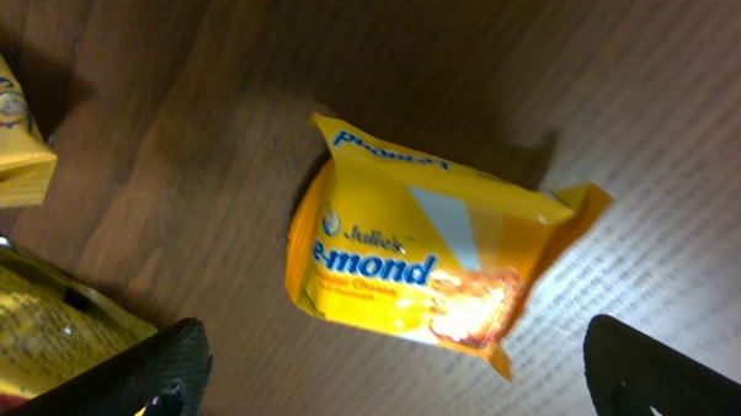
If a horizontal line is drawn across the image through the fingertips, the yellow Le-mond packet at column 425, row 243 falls above it.
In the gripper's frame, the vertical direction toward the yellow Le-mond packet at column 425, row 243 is up.
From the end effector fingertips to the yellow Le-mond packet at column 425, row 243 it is 1 inch.
